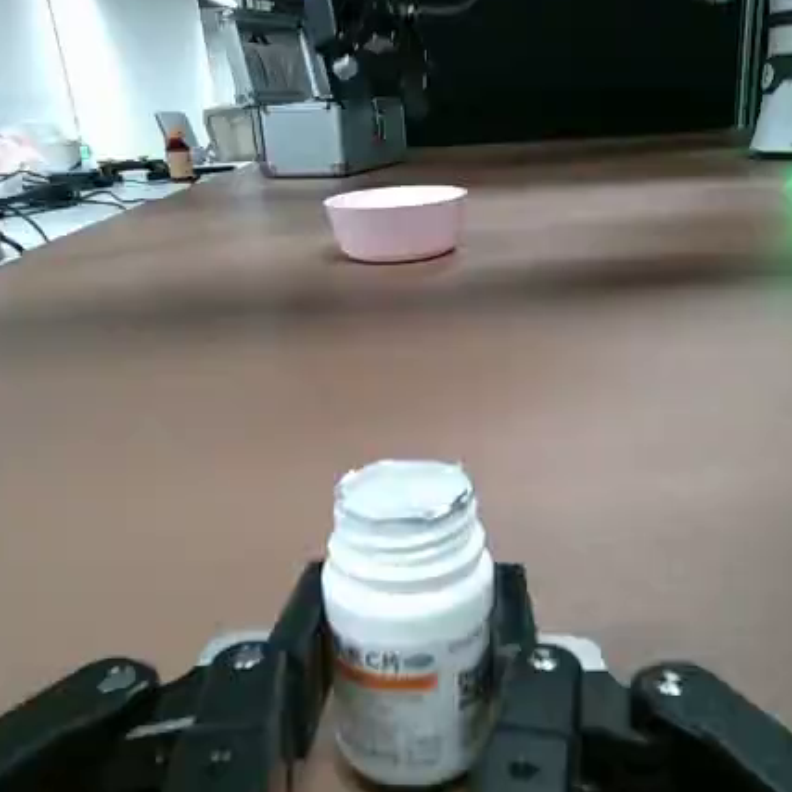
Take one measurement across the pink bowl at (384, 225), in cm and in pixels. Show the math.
Actual size ≈ 10.5 cm
Opposite edges: (331, 224), (460, 224)
Apparent size = 460 - 331 = 129 px
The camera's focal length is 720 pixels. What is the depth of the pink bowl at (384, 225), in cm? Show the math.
Depth = focal length * actual size / apparent size = 720 * 10.5 / 129 = 58.6 cm
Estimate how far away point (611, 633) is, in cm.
17.8
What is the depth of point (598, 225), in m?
0.67
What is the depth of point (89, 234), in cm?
80.3
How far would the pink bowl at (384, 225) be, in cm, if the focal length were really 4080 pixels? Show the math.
Depth = focal length * actual size / apparent size = 4080 * 10.5 / 129 = 332.1 cm
